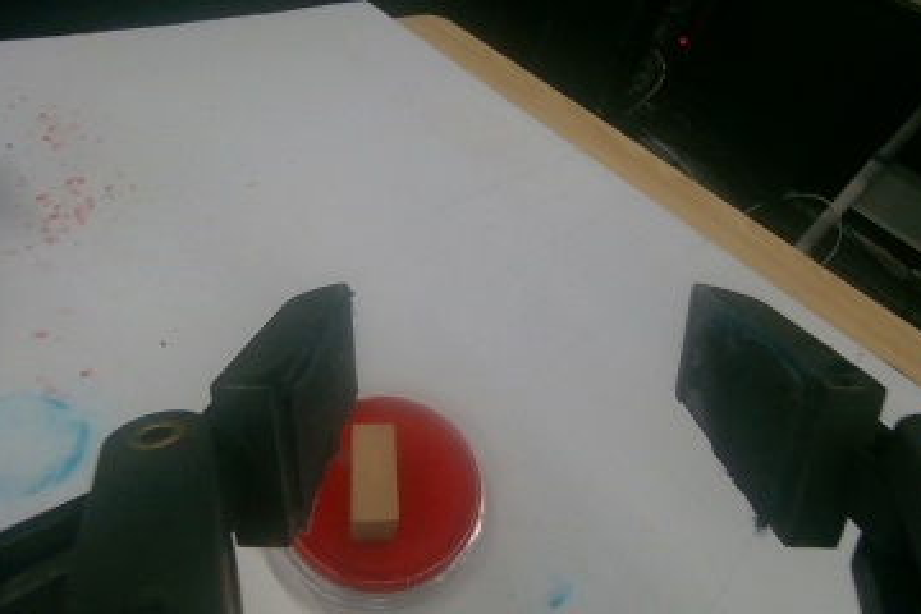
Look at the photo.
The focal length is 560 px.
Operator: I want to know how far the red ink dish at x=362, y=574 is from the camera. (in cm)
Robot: It's 18.6 cm away.
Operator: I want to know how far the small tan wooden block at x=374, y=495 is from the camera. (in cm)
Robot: It's 18.2 cm away.
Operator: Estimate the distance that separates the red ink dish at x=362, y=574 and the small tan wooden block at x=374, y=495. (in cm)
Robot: It comes to 2.9 cm.
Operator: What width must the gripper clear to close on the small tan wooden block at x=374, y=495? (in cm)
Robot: Something like 1.4 cm.
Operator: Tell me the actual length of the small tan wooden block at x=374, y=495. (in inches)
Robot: Somewhere around 1.5 in.
